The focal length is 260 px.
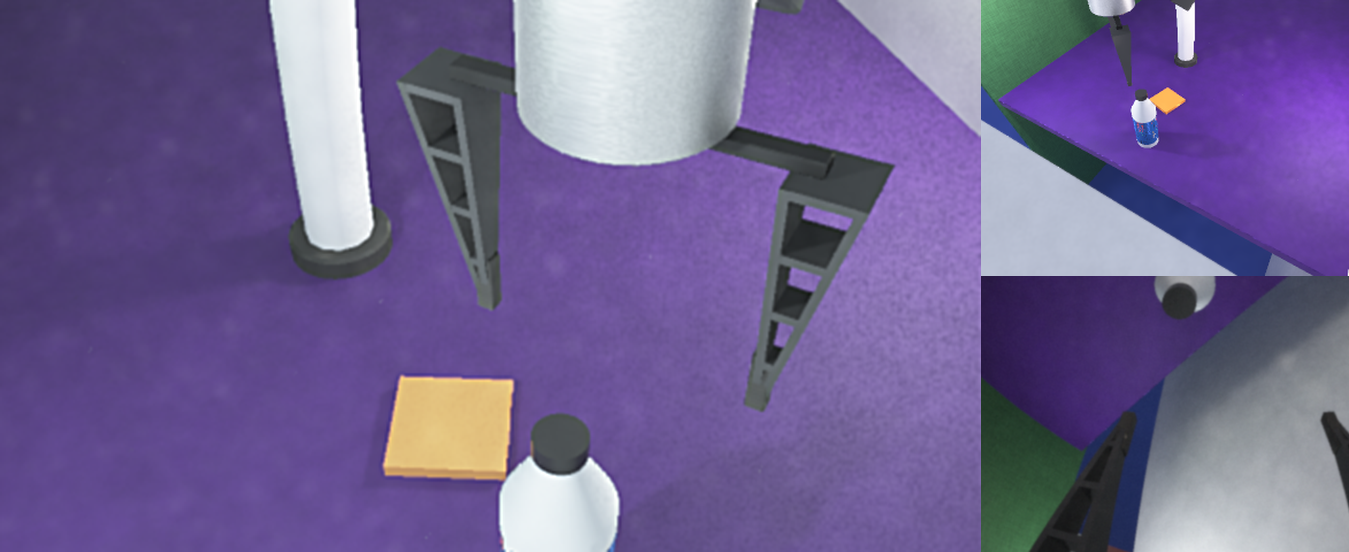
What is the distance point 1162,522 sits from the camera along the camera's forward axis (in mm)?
635

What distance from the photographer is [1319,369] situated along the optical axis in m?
0.468

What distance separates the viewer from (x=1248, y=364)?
27.70 inches

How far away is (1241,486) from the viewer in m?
0.494

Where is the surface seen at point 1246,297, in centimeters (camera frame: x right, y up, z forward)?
(12.1, 17.7, 35.3)

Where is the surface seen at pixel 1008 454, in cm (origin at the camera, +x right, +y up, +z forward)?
(-38.2, -11.1, 55.1)

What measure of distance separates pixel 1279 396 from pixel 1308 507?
27.2cm

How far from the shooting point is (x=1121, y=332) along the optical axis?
1.410ft

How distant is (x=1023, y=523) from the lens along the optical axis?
497 mm

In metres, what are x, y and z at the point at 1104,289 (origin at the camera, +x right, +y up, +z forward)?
(-0.104, 0.194, 0.378)

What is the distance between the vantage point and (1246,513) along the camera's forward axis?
446 mm

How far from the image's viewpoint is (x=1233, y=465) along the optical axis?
0.546 m

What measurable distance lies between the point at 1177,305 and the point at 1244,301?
20.6 centimetres

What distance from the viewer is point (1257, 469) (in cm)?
48.3
